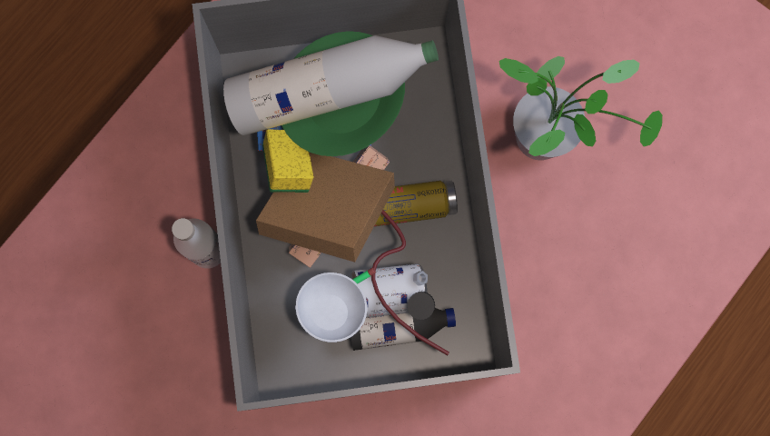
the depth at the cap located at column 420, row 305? Its depth is about 5.3 feet.
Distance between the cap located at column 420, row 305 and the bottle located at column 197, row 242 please It comes to 1.1 feet.
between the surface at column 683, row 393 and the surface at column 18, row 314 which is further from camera The surface at column 683, row 393 sits farther back.
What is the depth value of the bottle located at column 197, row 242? Its depth is about 5.3 feet.
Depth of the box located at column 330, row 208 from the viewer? Somewhere near 5.3 feet.
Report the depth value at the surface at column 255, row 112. Depth: 5.2 feet.
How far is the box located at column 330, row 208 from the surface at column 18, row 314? That's roughly 1.8 feet.
